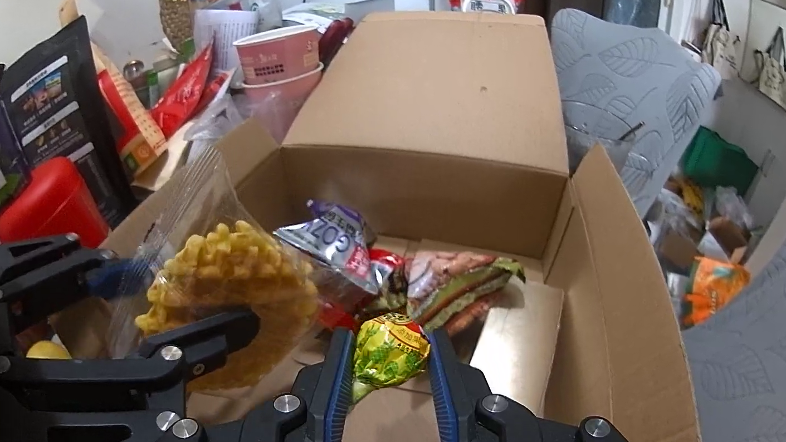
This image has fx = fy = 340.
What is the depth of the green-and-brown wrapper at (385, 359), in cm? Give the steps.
Physical size ≈ 2.3 cm
Edges: (370, 320), (396, 385)
Size in the image = √((396 − 370)² + (385 − 320)²) = 70 px
Distance = focal length × physical size ÷ size in the image = 340 × 2.3 ÷ 70 = 11.2 cm
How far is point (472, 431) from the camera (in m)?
0.070
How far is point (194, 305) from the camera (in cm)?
11.8
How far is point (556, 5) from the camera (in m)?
2.399
